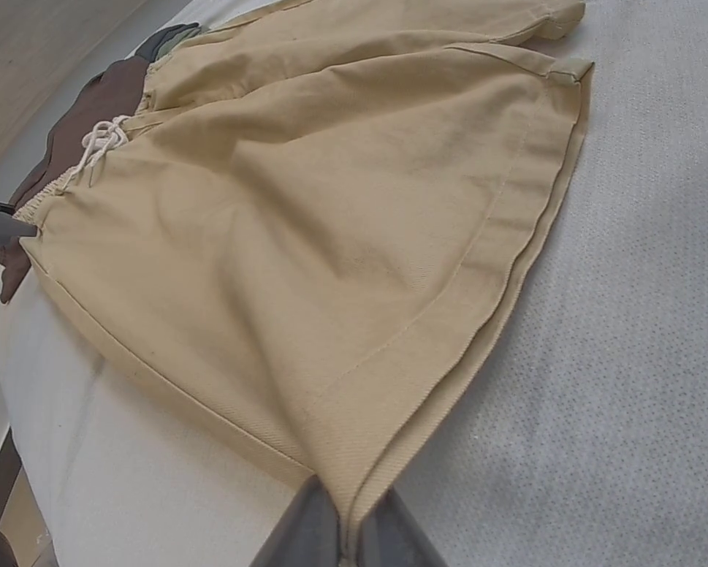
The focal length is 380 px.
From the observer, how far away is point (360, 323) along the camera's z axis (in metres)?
0.134

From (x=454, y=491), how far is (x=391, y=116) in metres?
0.171

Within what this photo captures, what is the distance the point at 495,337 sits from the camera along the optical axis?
11.9 centimetres

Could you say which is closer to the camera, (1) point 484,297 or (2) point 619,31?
(1) point 484,297

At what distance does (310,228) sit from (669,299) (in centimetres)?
14.1

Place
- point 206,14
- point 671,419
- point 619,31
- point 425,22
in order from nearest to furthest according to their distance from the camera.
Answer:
point 671,419 → point 619,31 → point 425,22 → point 206,14

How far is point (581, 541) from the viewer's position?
0.277 ft

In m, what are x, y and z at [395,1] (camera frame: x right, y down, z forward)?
(0.036, -0.237, 0.274)

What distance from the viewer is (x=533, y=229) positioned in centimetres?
13.0

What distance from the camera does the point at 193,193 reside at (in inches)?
9.27

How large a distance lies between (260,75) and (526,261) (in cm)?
23.0

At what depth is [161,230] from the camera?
232 millimetres

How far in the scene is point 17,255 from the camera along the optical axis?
440mm

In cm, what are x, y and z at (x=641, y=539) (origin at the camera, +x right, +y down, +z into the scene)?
(7.9, 7.0, 7.7)

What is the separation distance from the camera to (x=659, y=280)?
0.107 meters

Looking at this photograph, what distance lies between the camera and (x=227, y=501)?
0.138 m

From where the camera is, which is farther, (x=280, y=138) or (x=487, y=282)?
(x=280, y=138)

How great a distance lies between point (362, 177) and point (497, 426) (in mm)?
118

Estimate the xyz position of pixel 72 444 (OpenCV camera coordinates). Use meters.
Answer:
(-0.183, 0.106, 0.200)

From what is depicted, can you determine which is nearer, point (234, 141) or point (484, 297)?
point (484, 297)

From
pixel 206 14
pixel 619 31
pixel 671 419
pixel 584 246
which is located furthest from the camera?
pixel 206 14

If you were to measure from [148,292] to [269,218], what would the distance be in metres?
0.085

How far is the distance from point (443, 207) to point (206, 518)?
0.162 m
